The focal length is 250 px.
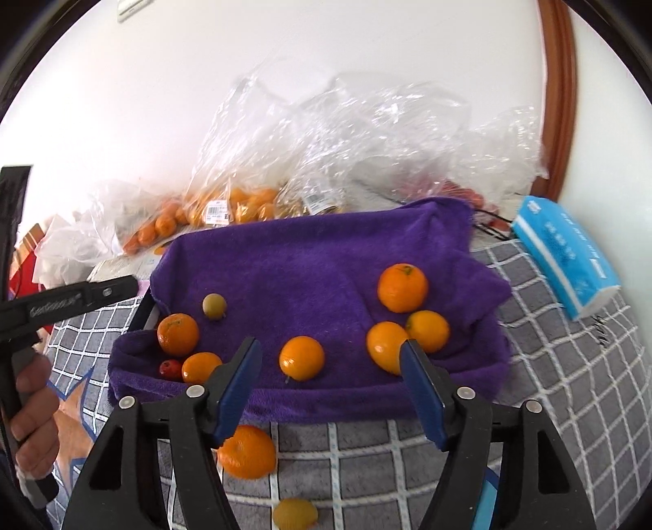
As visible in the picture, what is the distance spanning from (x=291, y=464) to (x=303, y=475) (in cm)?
1.2

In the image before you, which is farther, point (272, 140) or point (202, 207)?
point (202, 207)

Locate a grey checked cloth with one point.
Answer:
(562, 367)

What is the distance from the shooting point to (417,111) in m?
0.200

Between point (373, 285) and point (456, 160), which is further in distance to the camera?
point (456, 160)

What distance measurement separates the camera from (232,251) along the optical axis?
288 mm

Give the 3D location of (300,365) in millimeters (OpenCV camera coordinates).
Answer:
(-21, 61, 166)

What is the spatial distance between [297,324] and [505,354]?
171 millimetres

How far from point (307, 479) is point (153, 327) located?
207mm

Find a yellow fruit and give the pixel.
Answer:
[295, 515]

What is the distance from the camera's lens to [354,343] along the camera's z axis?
0.651 feet

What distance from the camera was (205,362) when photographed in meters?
0.167

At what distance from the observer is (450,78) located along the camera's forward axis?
0.933 feet

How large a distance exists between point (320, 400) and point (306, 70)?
1.389 feet

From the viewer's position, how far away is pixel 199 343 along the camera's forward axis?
8.18 inches

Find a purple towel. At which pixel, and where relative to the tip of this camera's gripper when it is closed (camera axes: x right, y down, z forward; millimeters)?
(309,261), offset (-24, -55, 144)

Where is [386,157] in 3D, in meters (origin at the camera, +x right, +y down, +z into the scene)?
(0.065, -0.140, 0.265)

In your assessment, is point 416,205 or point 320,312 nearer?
point 320,312

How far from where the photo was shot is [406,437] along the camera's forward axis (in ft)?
0.468

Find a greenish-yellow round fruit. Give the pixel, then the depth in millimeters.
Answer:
(214, 305), 220 millimeters

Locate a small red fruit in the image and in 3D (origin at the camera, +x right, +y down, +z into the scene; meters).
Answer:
(170, 368), at (-0.133, 0.075, 0.168)

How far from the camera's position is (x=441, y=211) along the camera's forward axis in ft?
0.892
